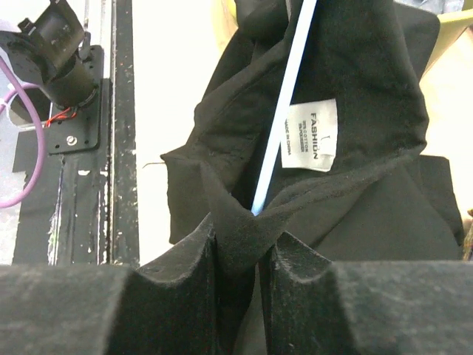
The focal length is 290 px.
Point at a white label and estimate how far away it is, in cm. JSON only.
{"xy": [311, 127], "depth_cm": 13.0}
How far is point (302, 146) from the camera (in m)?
0.136
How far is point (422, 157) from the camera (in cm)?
38.4
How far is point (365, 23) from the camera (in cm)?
9.0
